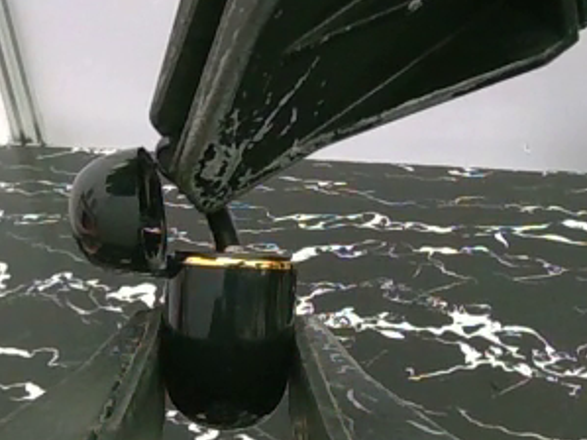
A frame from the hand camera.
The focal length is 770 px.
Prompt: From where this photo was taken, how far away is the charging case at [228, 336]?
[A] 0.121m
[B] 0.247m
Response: A

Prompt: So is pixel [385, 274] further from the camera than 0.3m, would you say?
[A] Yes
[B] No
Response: A

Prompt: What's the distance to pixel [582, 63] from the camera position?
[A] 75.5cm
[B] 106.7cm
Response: A

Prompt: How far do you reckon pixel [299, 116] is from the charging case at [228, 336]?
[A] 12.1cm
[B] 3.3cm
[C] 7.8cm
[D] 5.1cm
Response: D

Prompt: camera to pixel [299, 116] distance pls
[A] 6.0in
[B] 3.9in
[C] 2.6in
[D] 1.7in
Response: A

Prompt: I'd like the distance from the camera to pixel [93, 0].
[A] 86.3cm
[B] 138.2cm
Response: A

